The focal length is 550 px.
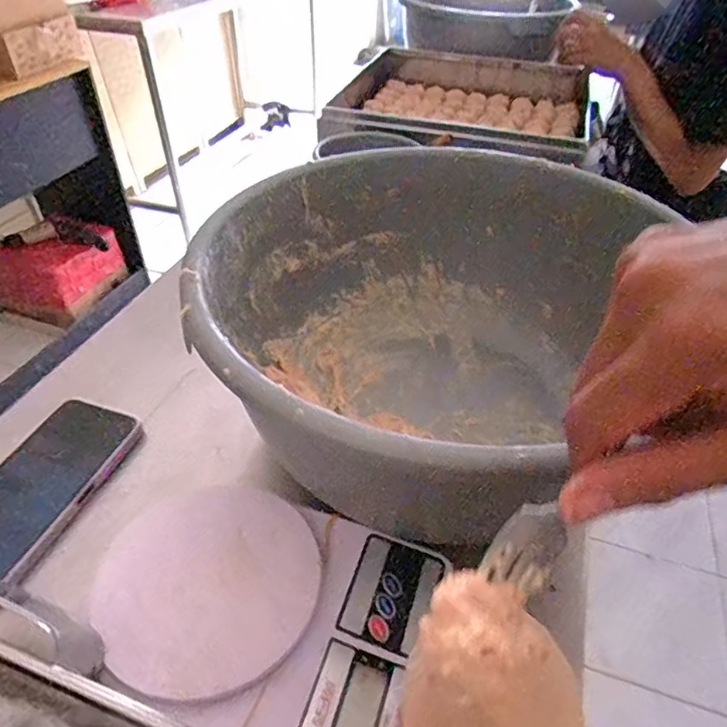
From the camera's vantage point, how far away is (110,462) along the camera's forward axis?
1.430 ft

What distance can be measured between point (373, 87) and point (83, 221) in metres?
1.145

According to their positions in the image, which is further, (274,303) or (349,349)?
(349,349)

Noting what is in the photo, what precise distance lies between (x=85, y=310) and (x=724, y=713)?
1930 millimetres

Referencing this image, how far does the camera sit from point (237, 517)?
37.2cm

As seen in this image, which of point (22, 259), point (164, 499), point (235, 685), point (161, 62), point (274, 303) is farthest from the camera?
point (161, 62)

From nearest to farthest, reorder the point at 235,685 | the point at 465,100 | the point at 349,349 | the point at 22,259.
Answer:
the point at 235,685 < the point at 349,349 < the point at 465,100 < the point at 22,259

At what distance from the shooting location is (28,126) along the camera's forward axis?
55.34 inches

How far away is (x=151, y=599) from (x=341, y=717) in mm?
130

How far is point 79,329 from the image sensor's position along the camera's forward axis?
174.4 centimetres

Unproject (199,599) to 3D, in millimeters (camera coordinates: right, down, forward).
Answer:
(-100, 143, 332)

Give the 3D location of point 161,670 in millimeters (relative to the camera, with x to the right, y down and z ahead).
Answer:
(-111, 169, 301)

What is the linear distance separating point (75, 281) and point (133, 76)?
895 millimetres

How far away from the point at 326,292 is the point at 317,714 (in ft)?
1.191

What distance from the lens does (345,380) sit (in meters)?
0.518

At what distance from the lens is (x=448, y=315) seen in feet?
1.913

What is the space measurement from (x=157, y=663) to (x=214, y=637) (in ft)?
0.105

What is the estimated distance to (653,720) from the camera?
1.044 m

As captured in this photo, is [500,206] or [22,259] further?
[22,259]

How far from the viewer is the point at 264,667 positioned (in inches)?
12.10

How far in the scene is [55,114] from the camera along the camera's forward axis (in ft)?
4.821

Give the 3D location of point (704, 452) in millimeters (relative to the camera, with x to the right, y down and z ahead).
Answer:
(109, 29, 175)

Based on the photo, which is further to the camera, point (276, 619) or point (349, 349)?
point (349, 349)
